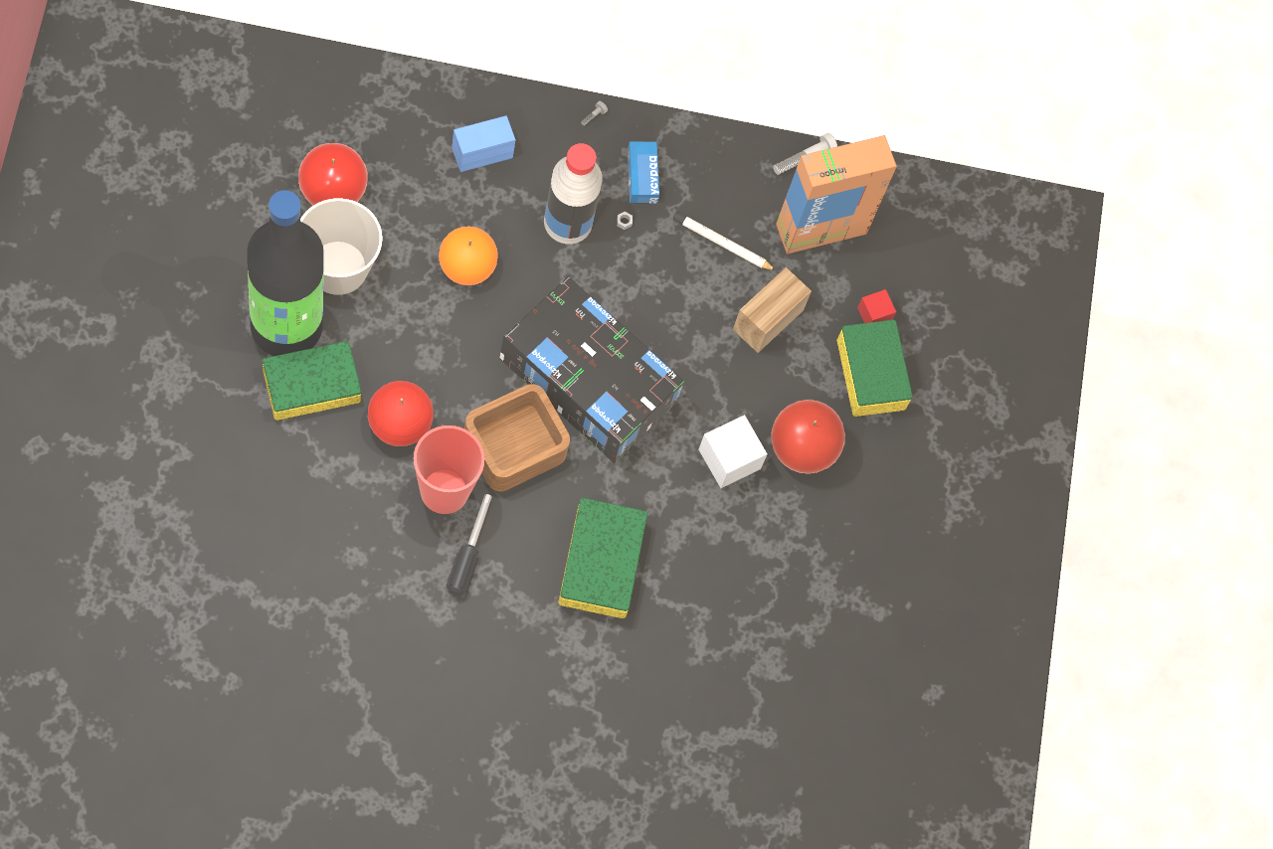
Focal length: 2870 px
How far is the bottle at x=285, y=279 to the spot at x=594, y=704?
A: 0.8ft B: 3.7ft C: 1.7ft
C

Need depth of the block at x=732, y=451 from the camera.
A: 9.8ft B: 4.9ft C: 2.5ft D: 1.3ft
A

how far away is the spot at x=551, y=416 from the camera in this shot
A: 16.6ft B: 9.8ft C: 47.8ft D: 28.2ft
B

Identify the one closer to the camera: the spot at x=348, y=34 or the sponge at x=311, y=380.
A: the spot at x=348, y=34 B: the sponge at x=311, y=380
B

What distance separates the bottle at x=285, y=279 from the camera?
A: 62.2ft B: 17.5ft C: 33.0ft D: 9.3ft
D

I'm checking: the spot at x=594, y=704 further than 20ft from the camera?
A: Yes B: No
B

